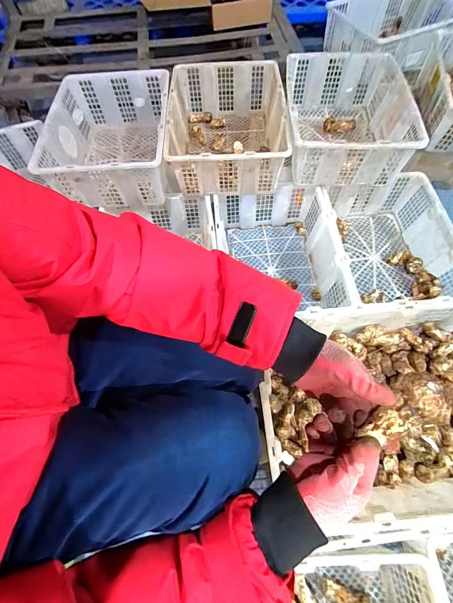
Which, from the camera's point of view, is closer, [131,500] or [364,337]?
[131,500]

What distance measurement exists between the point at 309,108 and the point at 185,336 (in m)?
1.093

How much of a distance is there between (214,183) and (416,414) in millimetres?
783

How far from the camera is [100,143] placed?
1080mm

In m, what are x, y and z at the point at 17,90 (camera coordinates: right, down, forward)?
(-0.849, -0.859, 1.163)

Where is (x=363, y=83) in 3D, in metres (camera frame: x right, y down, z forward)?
(0.469, -0.748, 0.977)

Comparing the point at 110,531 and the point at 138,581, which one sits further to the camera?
the point at 110,531

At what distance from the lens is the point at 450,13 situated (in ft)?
3.420

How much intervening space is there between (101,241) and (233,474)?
27.7 cm

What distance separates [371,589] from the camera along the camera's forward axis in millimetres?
619

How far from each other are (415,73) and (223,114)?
777 mm

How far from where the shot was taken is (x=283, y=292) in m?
0.329

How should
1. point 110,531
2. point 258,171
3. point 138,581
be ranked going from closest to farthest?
point 138,581
point 110,531
point 258,171

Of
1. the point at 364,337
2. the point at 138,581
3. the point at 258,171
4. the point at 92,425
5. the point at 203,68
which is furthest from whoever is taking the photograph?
the point at 203,68

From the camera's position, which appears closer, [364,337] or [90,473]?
[90,473]

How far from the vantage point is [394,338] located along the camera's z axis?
0.608 meters

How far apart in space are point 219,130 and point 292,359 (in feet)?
3.317

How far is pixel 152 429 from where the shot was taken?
31.7 centimetres

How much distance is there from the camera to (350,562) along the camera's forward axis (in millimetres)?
522

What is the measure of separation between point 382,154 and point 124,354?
824 mm

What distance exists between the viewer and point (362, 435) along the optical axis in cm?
30.2

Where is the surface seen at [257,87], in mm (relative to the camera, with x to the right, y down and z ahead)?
(109, -756, 1008)

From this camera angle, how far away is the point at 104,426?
343 mm
